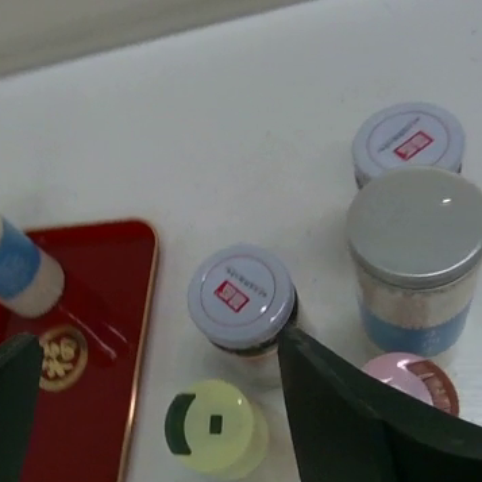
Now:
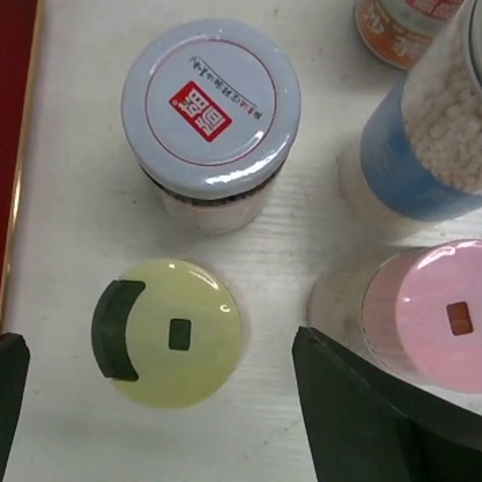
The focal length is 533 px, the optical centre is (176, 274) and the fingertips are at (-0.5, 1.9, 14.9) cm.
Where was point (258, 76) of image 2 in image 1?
[264, 272]
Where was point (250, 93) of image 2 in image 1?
[259, 283]
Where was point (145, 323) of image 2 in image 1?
[195, 418]
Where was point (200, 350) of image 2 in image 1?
[228, 433]
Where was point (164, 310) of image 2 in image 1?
[206, 410]
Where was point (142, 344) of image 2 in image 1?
[194, 432]
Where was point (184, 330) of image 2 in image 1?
[218, 421]
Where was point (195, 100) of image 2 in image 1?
[228, 290]
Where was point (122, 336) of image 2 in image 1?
[182, 427]
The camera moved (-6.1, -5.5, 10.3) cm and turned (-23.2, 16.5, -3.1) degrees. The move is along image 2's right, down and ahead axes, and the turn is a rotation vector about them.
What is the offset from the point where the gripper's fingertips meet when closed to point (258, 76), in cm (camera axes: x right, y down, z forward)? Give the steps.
Match in image 1: (264, 272)
Lens distortion: small
Corrected for the turn = (264, 272) rotated by (23.2, -16.5, 3.1) degrees = (114, 43)
Parallax in x = 114 - 258 = -144 px
Pixels from centre = 114 - 176 = -62 px
Depth = (focal length * move right - pixels from centre * move ahead) / parallax = (533 * (-6.1) - (-62) * 10.3) / (-144) = (-3251.3 - (-638.6)) / (-144) = -2612.7 / (-144) = 18.1 cm
Right of the camera = (x - centre x) * depth / focal length = (258 - 176) * 18.1 / 533 = 2.8 cm
Down from the camera = (y - centre y) * depth / focal length = (76 - 274) * 18.1 / 533 = -6.7 cm
From the fingertips = (right, down, depth) - fingertips = (2.8, -6.7, 18.1) - (-0.5, 1.9, 14.9) = (3.3, -8.6, 3.2) cm
Would closing now pinch that exact spot? no
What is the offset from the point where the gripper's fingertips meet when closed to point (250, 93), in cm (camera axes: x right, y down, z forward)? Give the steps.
Match in image 1: (259, 283)
Lens distortion: small
Corrected for the turn = (259, 283) rotated by (23.2, -16.5, 3.1) degrees = (108, 56)
Parallax in x = 108 - 250 = -142 px
Pixels from centre = 108 - 176 = -68 px
Depth = (focal length * move right - pixels from centre * move ahead) / parallax = (533 * (-6.1) - (-68) * 10.3) / (-142) = (-3251.3 - (-700.4)) / (-142) = -2550.9 / (-142) = 18.0 cm
Right of the camera = (x - centre x) * depth / focal length = (250 - 176) * 18.0 / 533 = 2.5 cm
Down from the camera = (y - centre y) * depth / focal length = (93 - 274) * 18.0 / 533 = -6.1 cm
From the fingertips = (right, down, depth) - fingertips = (2.5, -6.1, 18.0) - (-0.5, 1.9, 14.9) = (3.0, -8.0, 3.1) cm
Would closing now pinch that exact spot? no
